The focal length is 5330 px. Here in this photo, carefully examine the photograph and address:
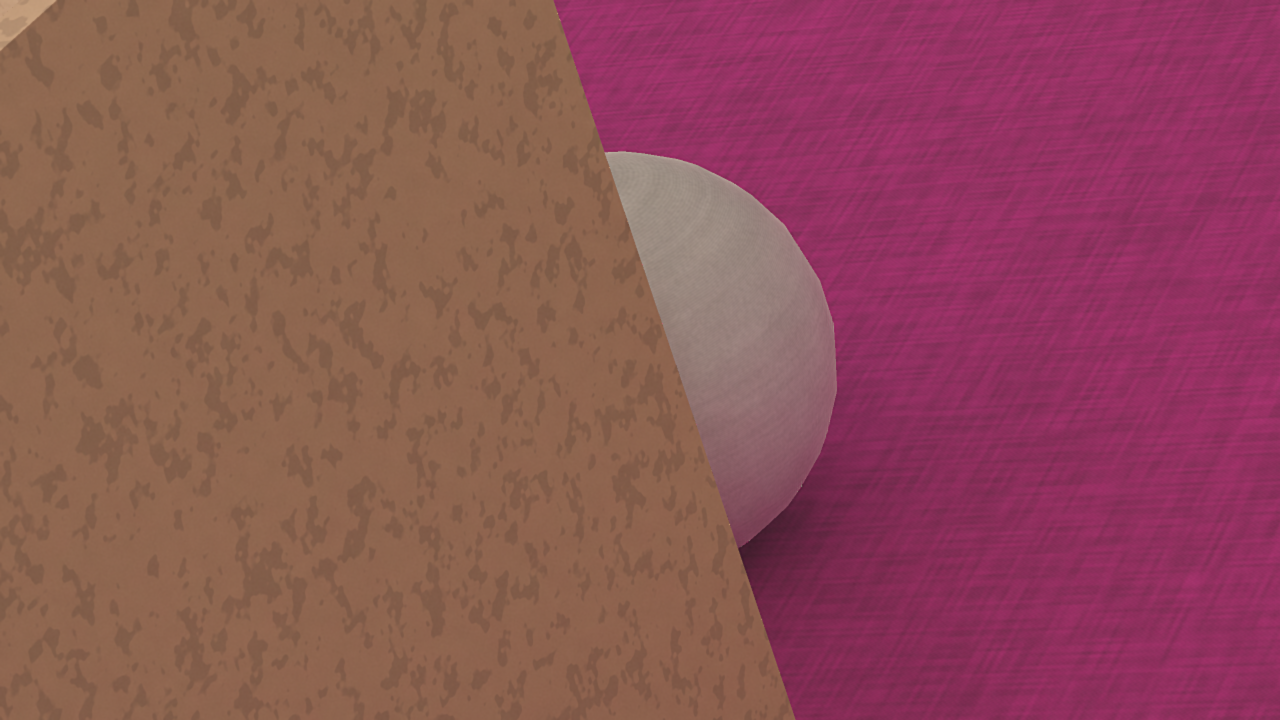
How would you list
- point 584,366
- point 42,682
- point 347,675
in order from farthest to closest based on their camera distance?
1. point 584,366
2. point 347,675
3. point 42,682

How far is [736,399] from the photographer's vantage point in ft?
2.719

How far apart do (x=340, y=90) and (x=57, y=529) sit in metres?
0.069

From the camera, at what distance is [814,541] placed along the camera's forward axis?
0.862 m

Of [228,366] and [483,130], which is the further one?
[483,130]

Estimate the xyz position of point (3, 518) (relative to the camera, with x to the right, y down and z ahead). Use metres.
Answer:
(-0.066, 0.016, 0.551)

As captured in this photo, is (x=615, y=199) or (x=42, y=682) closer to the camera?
(x=42, y=682)

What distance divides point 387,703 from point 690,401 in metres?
0.223

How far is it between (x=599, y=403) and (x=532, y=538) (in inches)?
0.84

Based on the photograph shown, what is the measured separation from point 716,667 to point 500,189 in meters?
0.076

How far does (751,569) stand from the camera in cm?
86.0

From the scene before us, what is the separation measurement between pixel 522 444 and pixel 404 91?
47mm

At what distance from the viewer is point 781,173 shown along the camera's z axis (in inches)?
38.68

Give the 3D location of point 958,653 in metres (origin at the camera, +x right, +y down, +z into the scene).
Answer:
(0.049, 0.045, 0.820)

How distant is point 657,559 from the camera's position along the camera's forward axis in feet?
2.149

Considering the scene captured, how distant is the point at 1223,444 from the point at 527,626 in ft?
0.801

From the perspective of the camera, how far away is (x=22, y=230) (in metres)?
0.554

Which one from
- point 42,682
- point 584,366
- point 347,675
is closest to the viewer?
point 42,682

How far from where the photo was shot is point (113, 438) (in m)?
0.566

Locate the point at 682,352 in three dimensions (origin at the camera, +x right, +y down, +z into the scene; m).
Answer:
(0.007, -0.001, 0.825)

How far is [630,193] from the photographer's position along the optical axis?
0.837 metres

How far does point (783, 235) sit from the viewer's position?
0.849m

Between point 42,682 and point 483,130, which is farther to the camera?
point 483,130
